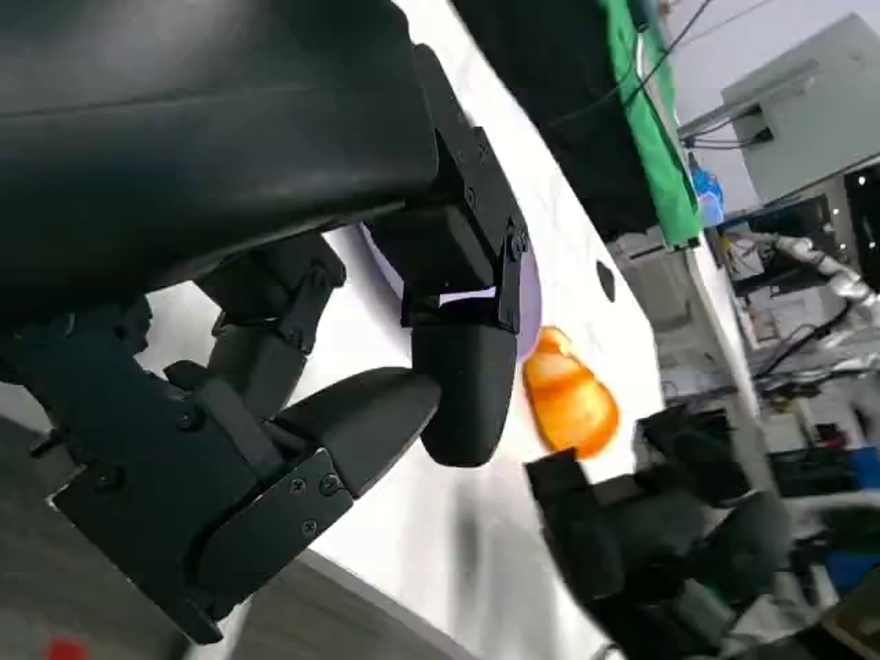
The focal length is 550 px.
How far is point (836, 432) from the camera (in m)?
5.019
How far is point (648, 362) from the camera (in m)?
0.739
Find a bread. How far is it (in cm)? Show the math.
Position in the image: (569, 398)
Edge pixels: (533, 418), (593, 372)
Size in the image = √((593 - 533)² + (418 - 372)²) = 76 px
Physical size ≈ 5.6 cm
Depth = focal length × physical size / size in the image = 550 × 5.6 / 76 = 40.5 cm
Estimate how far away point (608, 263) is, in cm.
71.8
